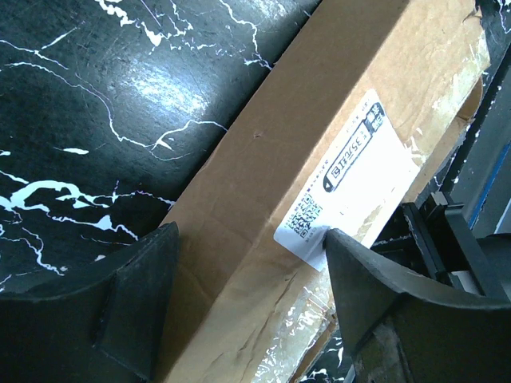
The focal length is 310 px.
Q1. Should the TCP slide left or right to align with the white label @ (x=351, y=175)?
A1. Looks like right.

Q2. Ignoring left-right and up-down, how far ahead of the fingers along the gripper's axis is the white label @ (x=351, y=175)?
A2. Approximately 0.015 m.

